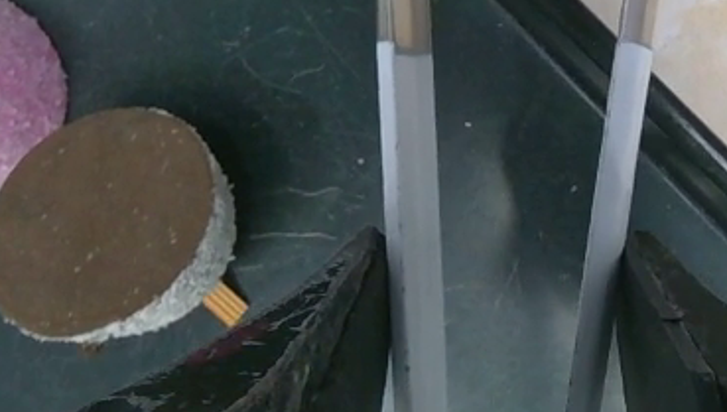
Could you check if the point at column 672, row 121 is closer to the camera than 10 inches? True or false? true
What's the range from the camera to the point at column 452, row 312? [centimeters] 22.1 centimeters
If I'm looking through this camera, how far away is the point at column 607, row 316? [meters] 0.138 meters
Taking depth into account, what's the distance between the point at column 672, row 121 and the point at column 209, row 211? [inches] 4.1 inches
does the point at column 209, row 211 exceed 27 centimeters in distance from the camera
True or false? false
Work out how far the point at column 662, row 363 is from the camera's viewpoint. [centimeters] 9.2 centimeters
